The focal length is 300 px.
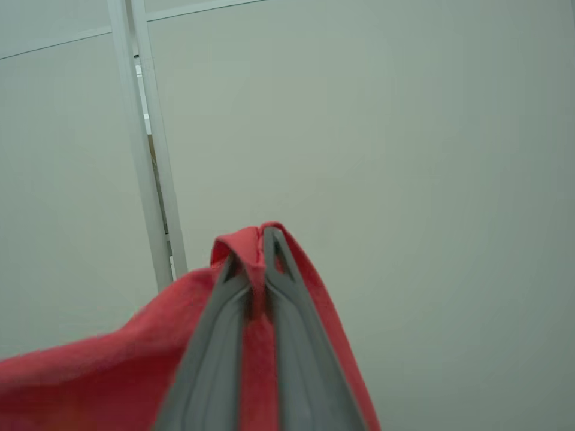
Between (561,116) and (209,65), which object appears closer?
(209,65)

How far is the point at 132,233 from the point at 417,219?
657 mm

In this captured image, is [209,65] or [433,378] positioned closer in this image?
[209,65]

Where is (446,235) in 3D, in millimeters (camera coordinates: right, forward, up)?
(351, 700, -45)

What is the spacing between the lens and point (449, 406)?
0.72 m

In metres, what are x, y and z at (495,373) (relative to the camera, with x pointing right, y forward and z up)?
(0.479, 0.728, -0.368)

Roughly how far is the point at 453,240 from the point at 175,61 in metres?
0.73

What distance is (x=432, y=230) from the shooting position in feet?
2.29

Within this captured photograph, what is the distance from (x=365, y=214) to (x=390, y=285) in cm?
17.3

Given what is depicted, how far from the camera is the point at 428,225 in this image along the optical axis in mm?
695

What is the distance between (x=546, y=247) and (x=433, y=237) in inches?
10.39

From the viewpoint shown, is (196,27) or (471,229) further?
(471,229)

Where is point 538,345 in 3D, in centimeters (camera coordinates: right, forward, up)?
(58.1, 73.3, -30.1)

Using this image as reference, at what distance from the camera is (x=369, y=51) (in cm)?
65.8

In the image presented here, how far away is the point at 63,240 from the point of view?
65.1 cm

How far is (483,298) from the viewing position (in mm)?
715

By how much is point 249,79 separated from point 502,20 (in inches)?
22.37

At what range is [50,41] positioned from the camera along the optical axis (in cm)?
61.3

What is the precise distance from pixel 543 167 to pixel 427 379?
0.54 meters

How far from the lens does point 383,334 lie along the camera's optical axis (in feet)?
2.30

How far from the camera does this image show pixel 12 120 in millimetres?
622
